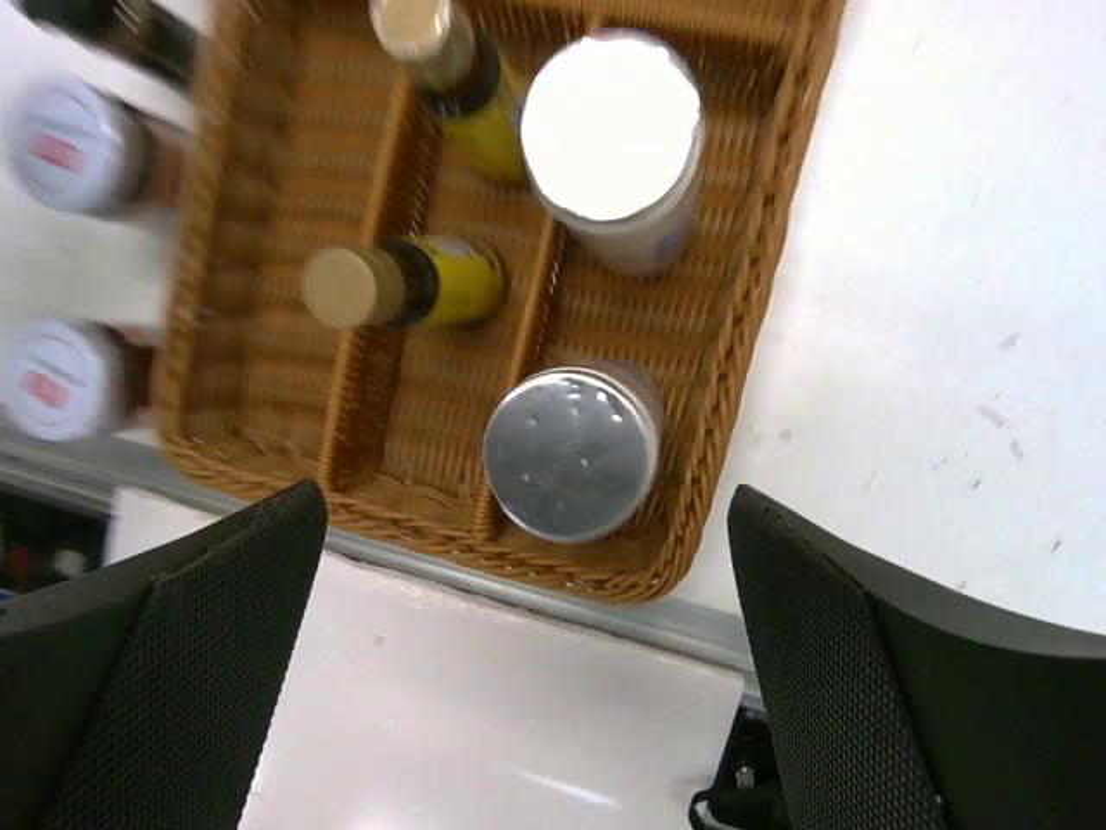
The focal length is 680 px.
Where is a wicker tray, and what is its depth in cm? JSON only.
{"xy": [320, 151], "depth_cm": 38.3}
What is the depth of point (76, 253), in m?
0.425
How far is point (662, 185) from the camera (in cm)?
21.1
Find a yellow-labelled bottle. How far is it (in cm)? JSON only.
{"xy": [455, 64], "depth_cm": 23.4}
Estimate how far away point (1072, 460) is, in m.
0.340
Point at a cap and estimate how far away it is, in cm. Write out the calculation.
Location: (355, 289)
Edge pixels: (303, 287), (405, 287)
Apparent span = 405 - 303 = 102 px
Real span ≈ 3.5 cm
Distance from the camera = focal length * real span / apparent span = 680 * 3.5 / 102 = 23.3 cm
